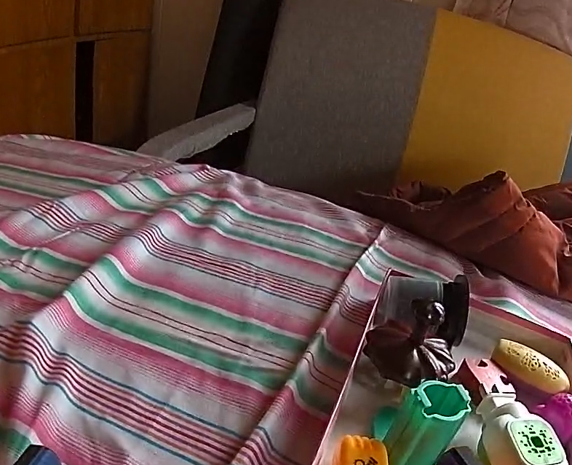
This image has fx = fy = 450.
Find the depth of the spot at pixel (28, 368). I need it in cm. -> about 24.2 cm
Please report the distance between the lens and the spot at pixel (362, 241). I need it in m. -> about 0.488 m
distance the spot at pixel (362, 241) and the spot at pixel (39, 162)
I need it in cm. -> about 47.7 cm
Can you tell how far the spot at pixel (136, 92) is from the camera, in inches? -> about 54.3 in
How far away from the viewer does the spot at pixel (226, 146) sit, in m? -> about 1.147 m
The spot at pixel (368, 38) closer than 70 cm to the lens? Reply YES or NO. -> NO
